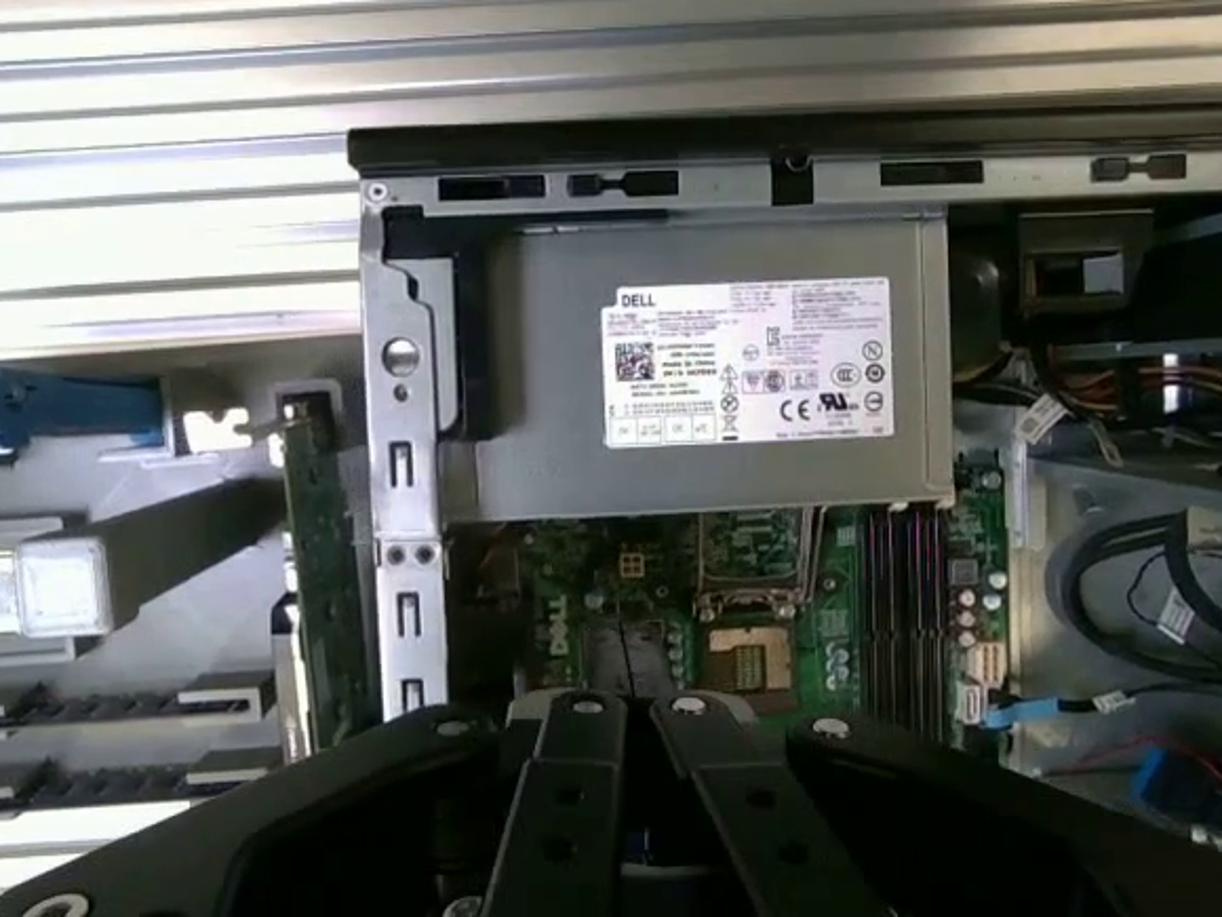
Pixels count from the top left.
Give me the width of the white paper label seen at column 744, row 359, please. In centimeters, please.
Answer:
4.3 centimeters.
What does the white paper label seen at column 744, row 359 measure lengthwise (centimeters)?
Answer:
7.7 centimeters.
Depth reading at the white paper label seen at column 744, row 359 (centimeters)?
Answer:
22.3 centimeters.
